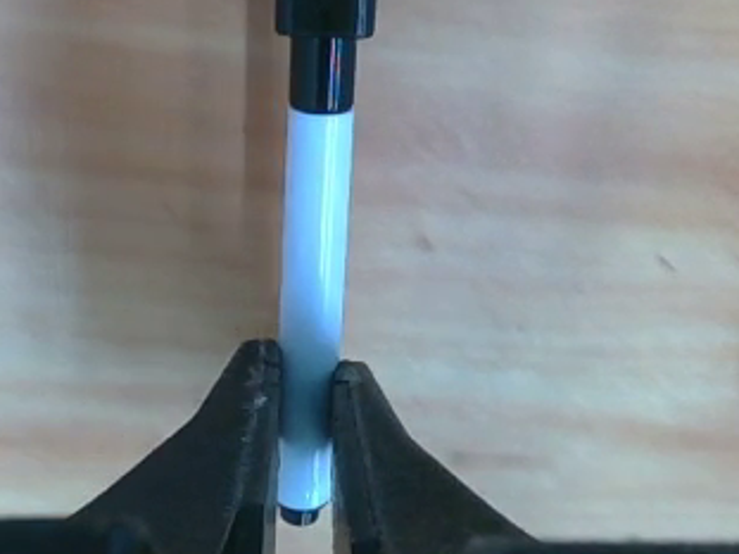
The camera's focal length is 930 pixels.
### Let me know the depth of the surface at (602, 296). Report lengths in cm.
approximately 16.4 centimetres

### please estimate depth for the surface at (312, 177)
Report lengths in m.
approximately 0.125 metres

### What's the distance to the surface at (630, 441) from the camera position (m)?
approximately 0.181 metres

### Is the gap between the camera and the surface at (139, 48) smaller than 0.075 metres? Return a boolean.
false

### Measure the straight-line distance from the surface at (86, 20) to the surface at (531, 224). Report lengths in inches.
approximately 3.0 inches

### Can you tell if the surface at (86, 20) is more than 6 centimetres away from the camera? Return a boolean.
true

